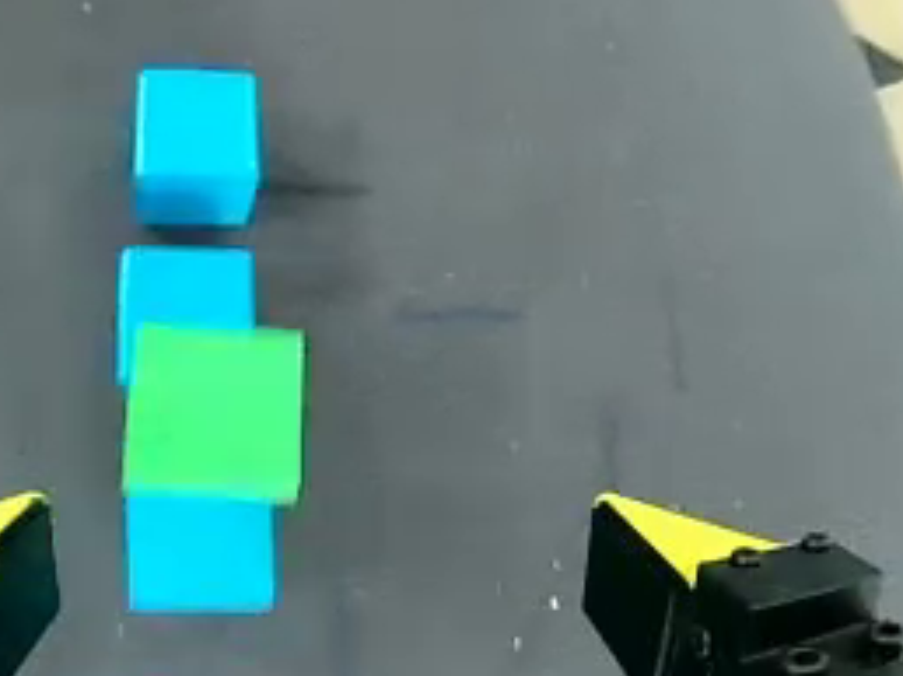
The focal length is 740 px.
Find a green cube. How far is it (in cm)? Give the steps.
Location: (211, 429)
Opposite edges: (129, 409), (304, 418)
Size in the image = sqrt((304 - 129)^2 + (418 - 409)^2) = 175 px
Physical size: about 3.0 cm
Depth = focal length * physical size / size in the image = 740 * 3.0 / 175 = 12.7 cm
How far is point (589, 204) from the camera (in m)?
0.232
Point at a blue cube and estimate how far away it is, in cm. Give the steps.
Location: (197, 152)
Opposite edges: (134, 148), (257, 148)
Size in the image = 257 - 134 = 123 px
Physical size: about 3.0 cm
Depth = focal length * physical size / size in the image = 740 * 3.0 / 123 = 18.0 cm
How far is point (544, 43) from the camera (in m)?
0.255
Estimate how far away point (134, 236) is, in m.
0.193
